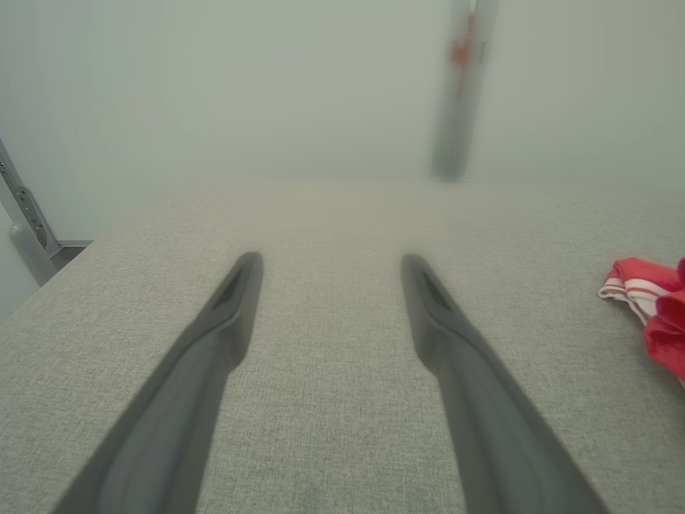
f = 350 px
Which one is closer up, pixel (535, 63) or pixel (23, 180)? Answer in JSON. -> {"result": "pixel (535, 63)"}
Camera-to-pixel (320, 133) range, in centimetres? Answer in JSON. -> {"result_cm": 72.2}
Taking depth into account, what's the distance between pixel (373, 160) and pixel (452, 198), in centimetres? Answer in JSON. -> {"result_cm": 38.6}
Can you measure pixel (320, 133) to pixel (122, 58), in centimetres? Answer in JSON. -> {"result_cm": 41.2}
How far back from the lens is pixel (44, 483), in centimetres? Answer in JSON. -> {"result_cm": 16.6}
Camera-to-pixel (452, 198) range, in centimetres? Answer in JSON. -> {"result_cm": 40.2}
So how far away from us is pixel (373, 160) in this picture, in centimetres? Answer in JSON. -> {"result_cm": 75.7}
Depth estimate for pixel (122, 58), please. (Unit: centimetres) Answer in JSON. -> {"result_cm": 63.1}
